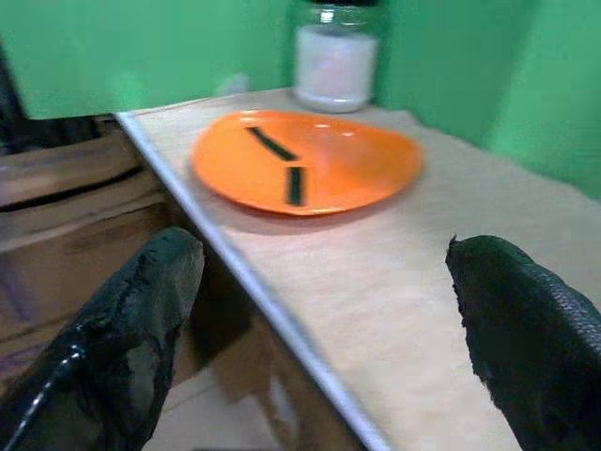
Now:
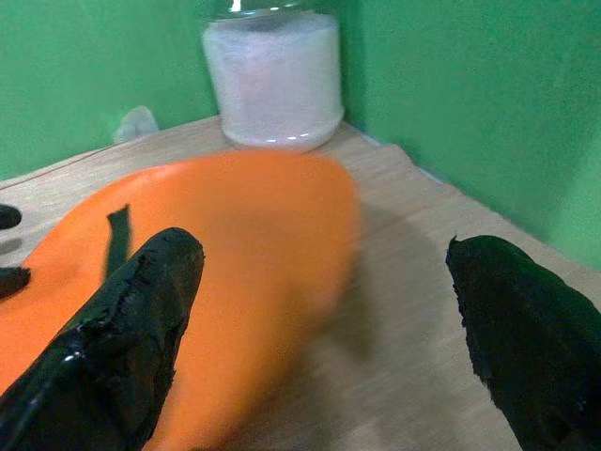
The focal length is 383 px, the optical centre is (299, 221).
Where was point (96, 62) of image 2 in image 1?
[220, 41]
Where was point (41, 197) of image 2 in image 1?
[183, 118]
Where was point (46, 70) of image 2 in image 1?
[191, 40]
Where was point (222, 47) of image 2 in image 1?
[309, 41]
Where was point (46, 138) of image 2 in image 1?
[176, 85]
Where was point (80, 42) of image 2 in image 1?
[215, 27]
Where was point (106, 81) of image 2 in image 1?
[223, 54]
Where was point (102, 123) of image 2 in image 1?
[212, 81]
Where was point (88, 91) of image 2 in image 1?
[210, 58]
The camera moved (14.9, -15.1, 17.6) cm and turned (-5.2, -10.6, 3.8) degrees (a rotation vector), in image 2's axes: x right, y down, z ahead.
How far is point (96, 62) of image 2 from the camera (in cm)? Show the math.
Match in image 1: (220, 41)
Lens distortion: small
With the camera's turn undone = (220, 41) rotated by (5.2, 10.6, -3.8) degrees = (277, 5)
Parallax in x = 277 - 96 = 181 px
Pixels from centre = 277 - 299 = -22 px
Depth = (focal length * move right - pixels from centre * move ahead) / parallax = (383 * 14.9 - (-22) * 17.6) / 181 = (5706.7 - (-387.2)) / 181 = 6093.9 / 181 = 33.7 cm
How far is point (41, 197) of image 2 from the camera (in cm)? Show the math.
Match in image 1: (183, 118)
Lens distortion: small
With the camera's turn undone = (183, 118) rotated by (5.2, 10.6, -3.8) degrees = (247, 90)
Parallax in x = 247 - 41 = 206 px
Pixels from centre = 247 - 299 = -52 px
Depth = (focal length * move right - pixels from centre * move ahead) / parallax = (383 * 14.9 - (-52) * 17.6) / 206 = (5706.7 - (-915.2)) / 206 = 6621.9 / 206 = 32.1 cm
